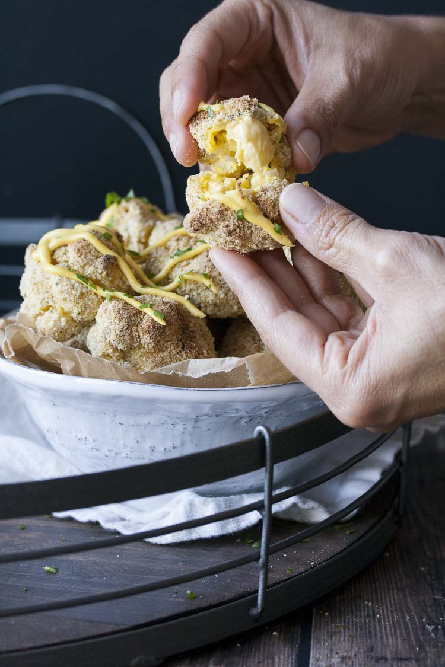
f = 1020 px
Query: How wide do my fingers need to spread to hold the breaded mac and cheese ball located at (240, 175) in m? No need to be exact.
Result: It measures about 0.05 metres.
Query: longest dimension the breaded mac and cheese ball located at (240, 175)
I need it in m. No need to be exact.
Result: Around 0.07 metres long.
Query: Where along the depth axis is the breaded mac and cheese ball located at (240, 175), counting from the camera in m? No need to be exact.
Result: The camera is 0.46 metres from the breaded mac and cheese ball located at (240, 175).
